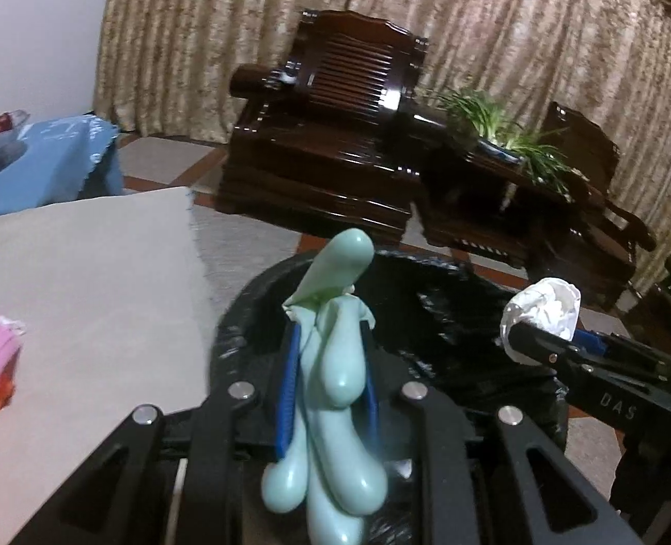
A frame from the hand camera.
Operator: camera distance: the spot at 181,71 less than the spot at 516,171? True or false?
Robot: False
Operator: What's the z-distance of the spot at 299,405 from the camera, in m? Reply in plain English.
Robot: 0.09 m, roughly.
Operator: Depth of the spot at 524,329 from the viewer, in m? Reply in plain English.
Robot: Roughly 0.17 m from the viewpoint.
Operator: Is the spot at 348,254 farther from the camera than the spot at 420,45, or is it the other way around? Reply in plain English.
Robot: The spot at 420,45 is the more distant one.
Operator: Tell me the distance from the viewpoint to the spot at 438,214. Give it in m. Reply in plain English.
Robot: Depth: 1.49 m.
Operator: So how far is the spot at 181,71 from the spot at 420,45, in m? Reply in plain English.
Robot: It's about 1.52 m.
